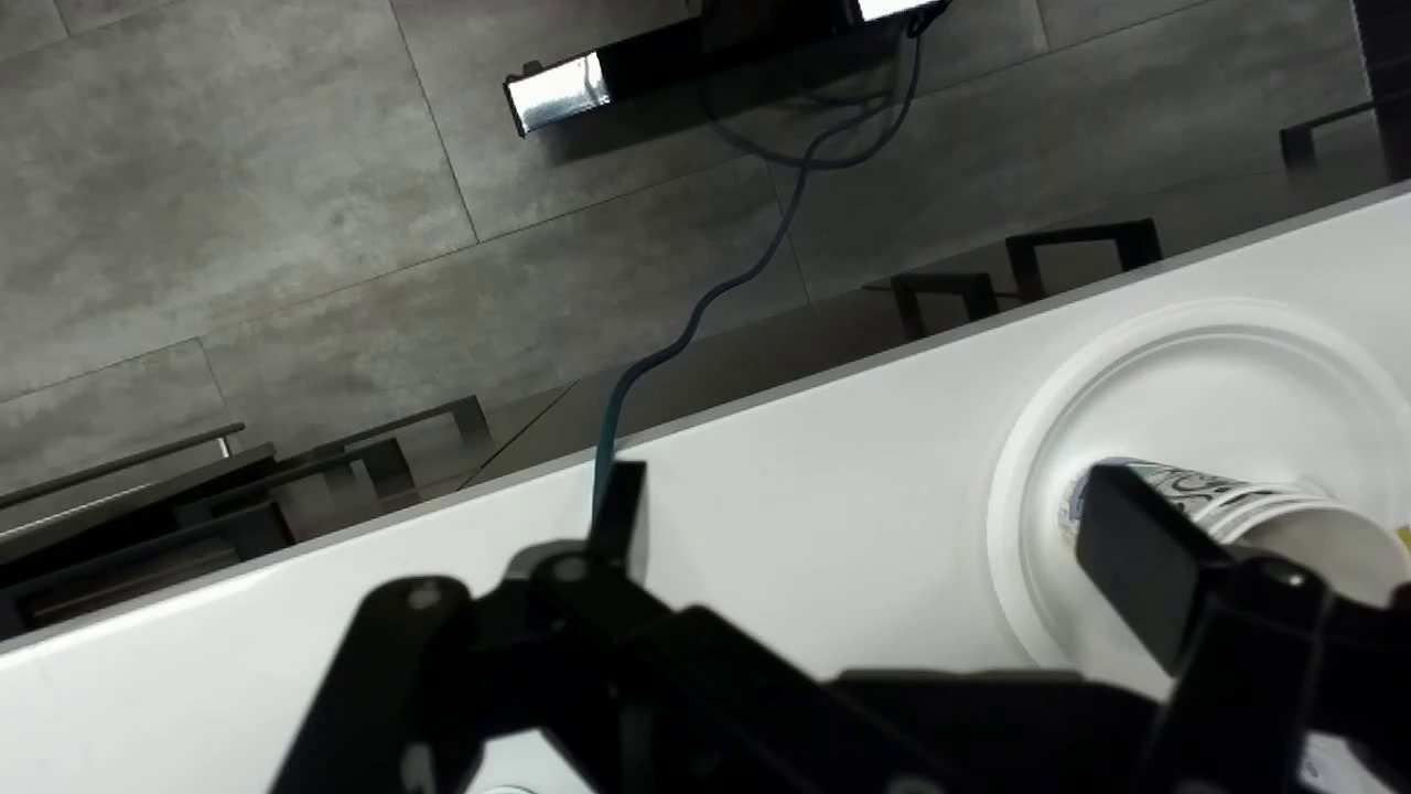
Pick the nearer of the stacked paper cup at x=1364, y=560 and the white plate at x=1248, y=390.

The stacked paper cup.

